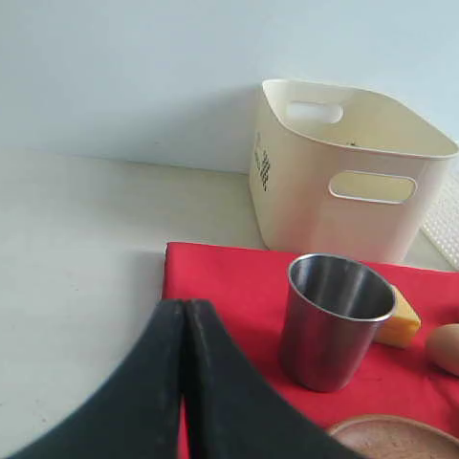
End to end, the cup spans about 9.7 cm.
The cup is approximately 6.3 cm in width.
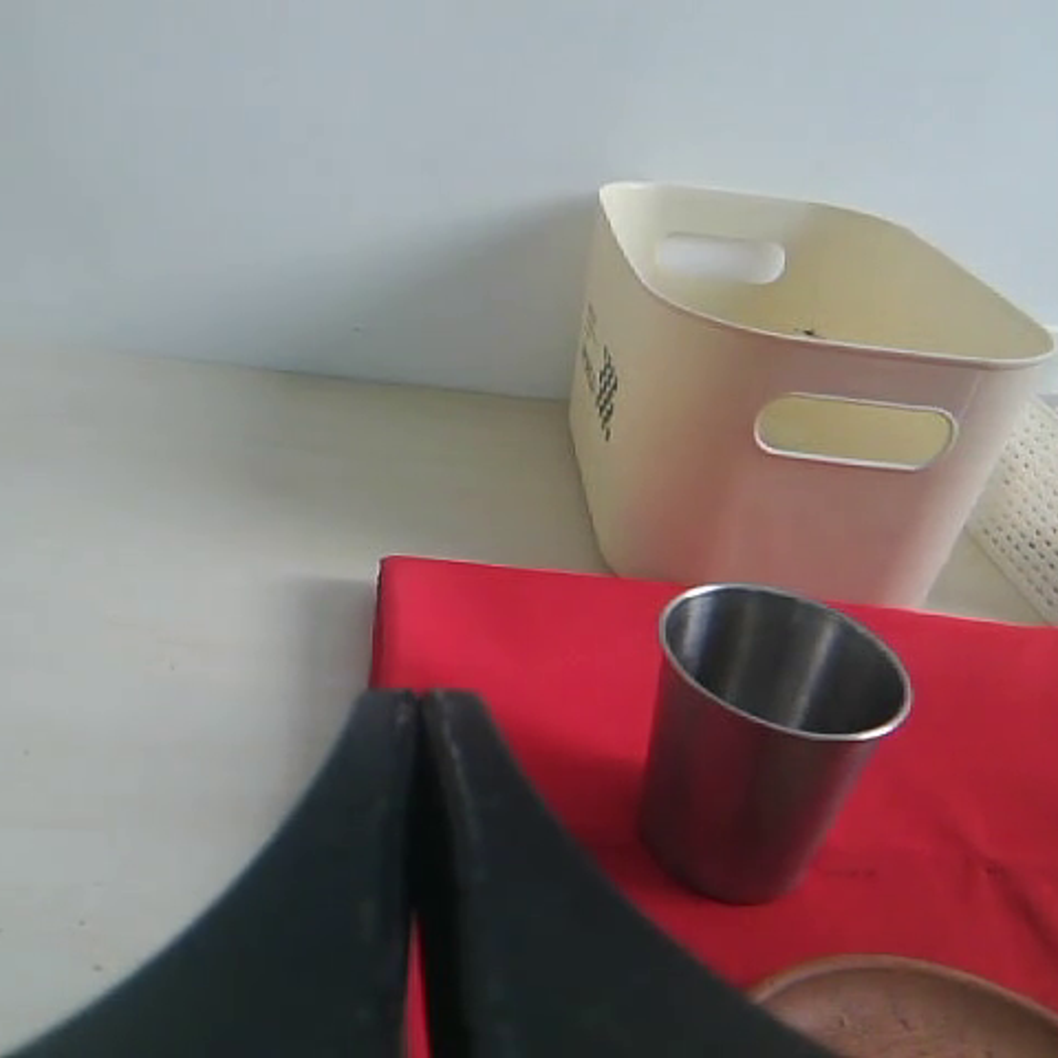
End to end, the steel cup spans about 9.8 cm.
